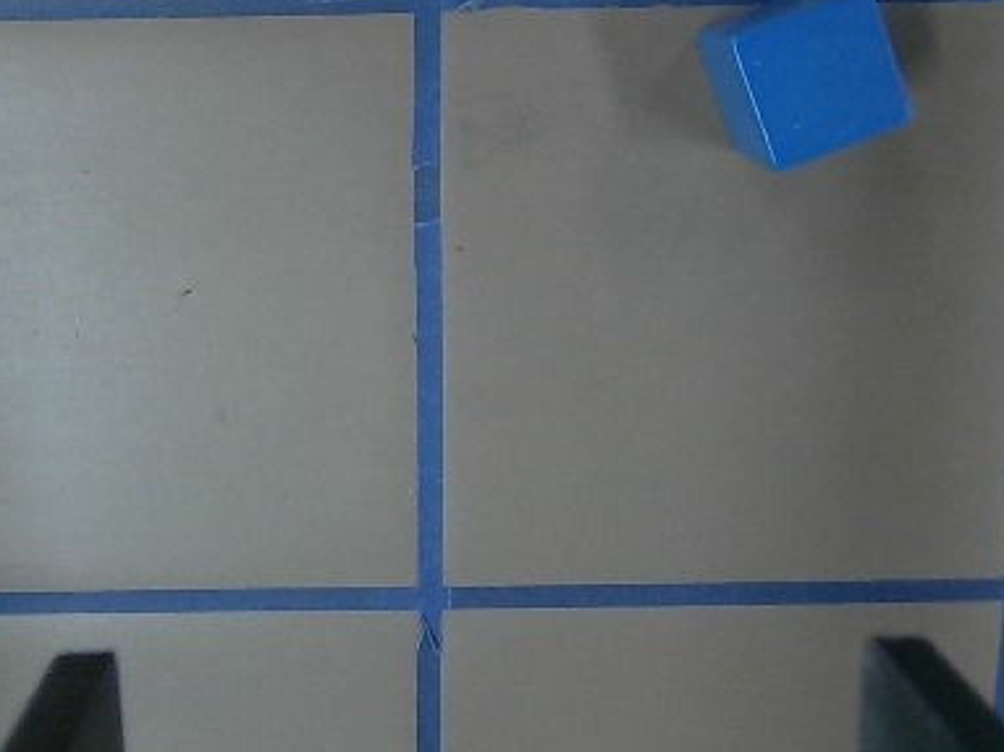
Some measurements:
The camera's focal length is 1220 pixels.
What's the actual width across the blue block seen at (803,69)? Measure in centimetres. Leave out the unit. 5.7
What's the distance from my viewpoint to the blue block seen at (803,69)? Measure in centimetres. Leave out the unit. 39.6
